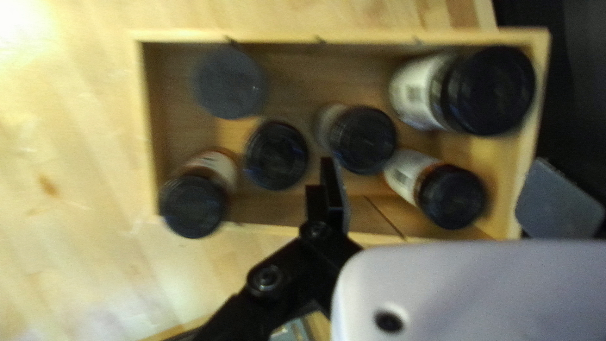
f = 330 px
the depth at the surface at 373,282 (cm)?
8.3 cm

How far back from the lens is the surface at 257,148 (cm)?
21.0 cm

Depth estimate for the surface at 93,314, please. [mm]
347 mm

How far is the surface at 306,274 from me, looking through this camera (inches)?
4.3 in

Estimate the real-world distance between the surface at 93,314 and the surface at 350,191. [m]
0.299 m

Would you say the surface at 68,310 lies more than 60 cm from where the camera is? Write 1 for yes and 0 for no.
0

